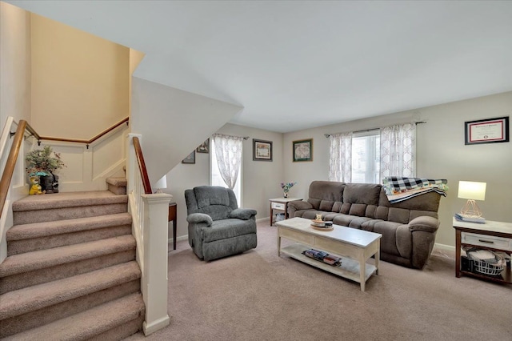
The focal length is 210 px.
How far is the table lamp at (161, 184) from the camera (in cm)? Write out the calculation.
Edge pixels: (163, 176), (163, 192)
Actual size ~ 23.8 cm
Size in pixels = 192 - 176 = 16 px
Depth = focal length * actual size / size in pixels = 210 * 23.8 / 16 = 312.4 cm
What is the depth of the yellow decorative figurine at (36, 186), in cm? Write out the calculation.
Edge pixels: (35, 175), (35, 194)
Actual size ~ 22.0 cm
Size in pixels = 194 - 175 = 19 px
Depth = focal length * actual size / size in pixels = 210 * 22.0 / 19 = 243.2 cm
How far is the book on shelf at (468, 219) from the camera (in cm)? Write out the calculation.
Edge pixels: (454, 216), (485, 221)
Actual size ~ 39.0 cm
Size in pixels = sqrt((485 - 454)**2 + (221 - 216)**2) = 31 px
Depth = focal length * actual size / size in pixels = 210 * 39.0 / 31 = 264.2 cm
